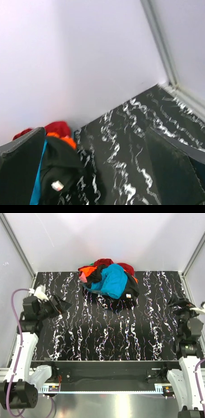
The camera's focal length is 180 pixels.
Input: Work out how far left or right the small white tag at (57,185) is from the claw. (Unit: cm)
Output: left by 9.7
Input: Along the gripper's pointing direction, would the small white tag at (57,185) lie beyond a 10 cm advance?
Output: no
